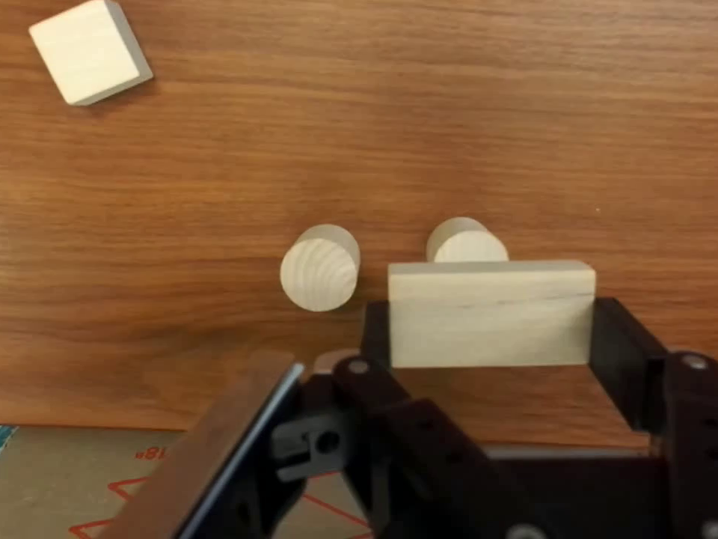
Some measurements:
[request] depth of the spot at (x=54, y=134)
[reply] 0.228 metres
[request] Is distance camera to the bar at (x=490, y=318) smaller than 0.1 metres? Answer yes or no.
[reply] no
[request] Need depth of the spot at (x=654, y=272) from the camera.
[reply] 0.226 metres
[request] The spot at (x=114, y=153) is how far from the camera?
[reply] 0.229 metres
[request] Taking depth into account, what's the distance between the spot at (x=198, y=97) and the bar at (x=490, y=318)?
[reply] 0.145 metres
